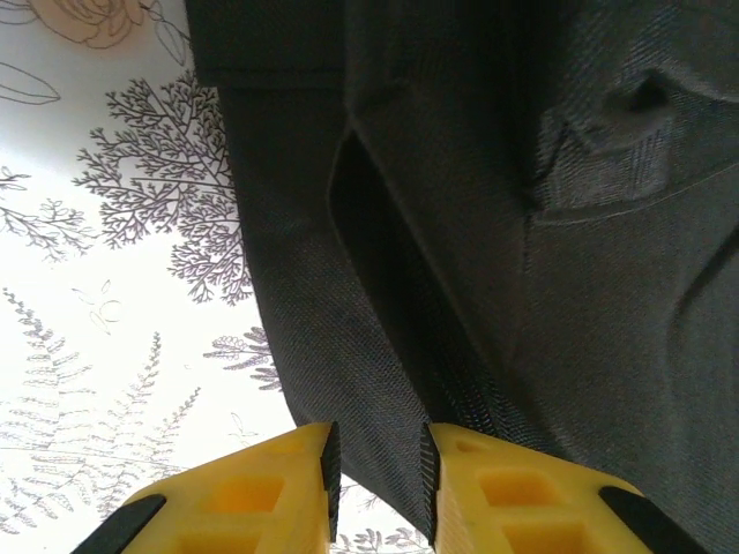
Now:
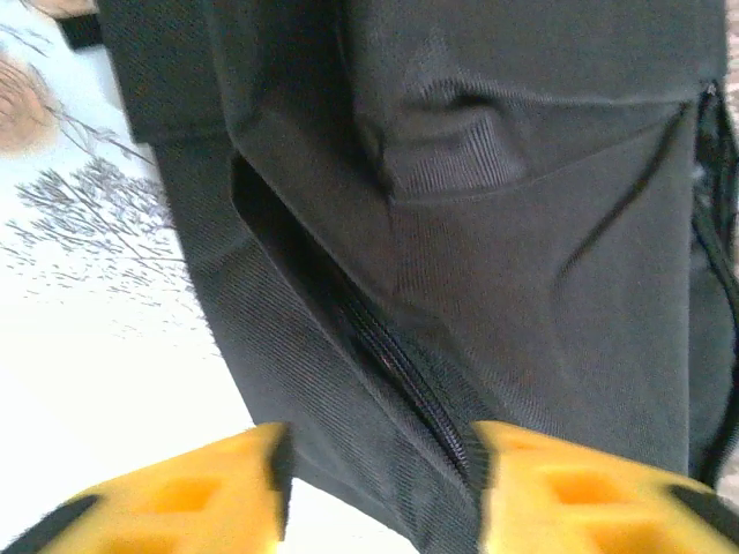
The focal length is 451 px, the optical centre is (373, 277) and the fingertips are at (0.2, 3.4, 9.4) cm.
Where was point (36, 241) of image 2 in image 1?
[119, 155]
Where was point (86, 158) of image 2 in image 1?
[176, 70]
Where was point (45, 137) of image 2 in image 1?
[140, 40]
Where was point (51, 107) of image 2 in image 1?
[147, 6]
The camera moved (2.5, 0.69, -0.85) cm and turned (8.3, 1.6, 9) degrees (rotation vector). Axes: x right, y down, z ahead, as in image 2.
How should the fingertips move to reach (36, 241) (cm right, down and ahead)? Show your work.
In image 1: (119, 155)
Lens distortion: small
Without the rotation = (119, 155) rotated by (-8.3, -1.6, -9) degrees = (97, 263)
Shift in x = 97 - 36 = 61 px
Pixels from centre = 97 - 373 = -276 px
Depth = (focal length × move right - pixels from centre × move ahead) / shift = (451 × 2.5 - (-276) × (-0.85)) / 61 = (1127.5 - 234.6) / 61 = 892.9 / 61 = 14.6 cm
Right of the camera = (x - centre x) × depth / focal length = (36 - 373) × 14.6 / 451 = -10.9 cm
Down from the camera = (y - centre y) × depth / focal length = (241 - 277) × 14.6 / 451 = -1.2 cm
From the fingertips = (right, down, depth) - fingertips = (-10.9, -1.2, 14.6) - (0.2, 3.4, 9.4) = (-11.1, -4.6, 5.2) cm
Would closing now pinch that exact spot? no
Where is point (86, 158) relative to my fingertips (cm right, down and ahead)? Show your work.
In image 1: (176, 70)
Lens distortion: small
Without the rotation = (176, 70) rotated by (-8.3, -1.6, -9) degrees = (147, 175)
Shift in x = 147 - 86 = 61 px
Pixels from centre = 147 - 373 = -226 px
Depth = (focal length × move right - pixels from centre × move ahead) / shift = (451 × 2.5 - (-226) × (-0.85)) / 61 = (1127.5 - 192.1) / 61 = 935.4 / 61 = 15.3 cm
Right of the camera = (x - centre x) × depth / focal length = (86 - 373) × 15.3 / 451 = -9.7 cm
Down from the camera = (y - centre y) × depth / focal length = (158 - 277) × 15.3 / 451 = -4.0 cm
From the fingertips = (right, down, depth) - fingertips = (-9.7, -4.0, 15.3) - (0.2, 3.4, 9.4) = (-9.9, -7.4, 5.9) cm
Would closing now pinch that exact spot? no
